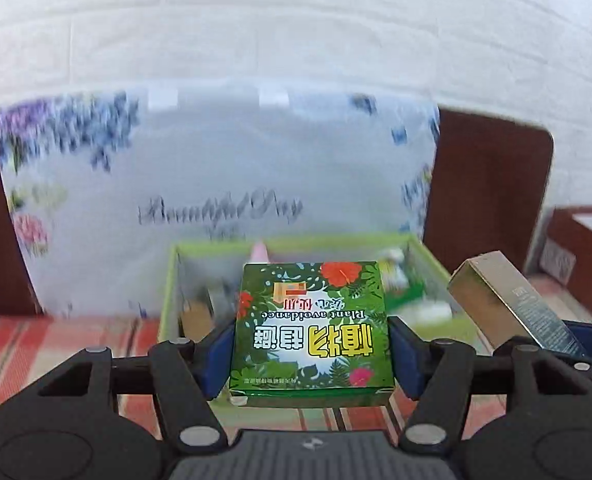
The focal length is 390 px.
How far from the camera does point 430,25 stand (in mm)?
362

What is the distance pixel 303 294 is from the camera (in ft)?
0.492

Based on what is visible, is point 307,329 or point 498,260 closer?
point 307,329

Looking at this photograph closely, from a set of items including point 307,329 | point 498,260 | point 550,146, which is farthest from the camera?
point 550,146

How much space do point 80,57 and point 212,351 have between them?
0.347m

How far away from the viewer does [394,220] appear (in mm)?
437

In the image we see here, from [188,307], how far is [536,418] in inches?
15.48

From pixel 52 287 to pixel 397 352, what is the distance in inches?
16.40

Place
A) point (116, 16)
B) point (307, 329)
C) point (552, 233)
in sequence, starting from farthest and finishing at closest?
point (552, 233), point (116, 16), point (307, 329)

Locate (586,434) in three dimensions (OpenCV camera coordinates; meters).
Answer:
(0.052, 0.036, 0.048)

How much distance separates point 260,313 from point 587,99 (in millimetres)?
609

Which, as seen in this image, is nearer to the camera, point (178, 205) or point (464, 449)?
point (464, 449)

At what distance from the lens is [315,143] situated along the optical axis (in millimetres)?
378

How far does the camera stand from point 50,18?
27.9cm

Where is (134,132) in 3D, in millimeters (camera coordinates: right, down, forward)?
(-156, -102, 335)

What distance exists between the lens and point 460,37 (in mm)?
373

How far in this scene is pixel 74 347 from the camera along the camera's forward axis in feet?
1.183

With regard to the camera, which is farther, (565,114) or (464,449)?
(565,114)

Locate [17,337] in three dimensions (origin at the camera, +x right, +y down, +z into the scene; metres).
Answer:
(-0.331, 0.117, 0.356)

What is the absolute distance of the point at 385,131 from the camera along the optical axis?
0.386m

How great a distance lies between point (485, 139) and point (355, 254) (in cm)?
21.6

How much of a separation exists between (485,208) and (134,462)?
1.636ft

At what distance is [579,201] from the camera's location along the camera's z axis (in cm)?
53.1
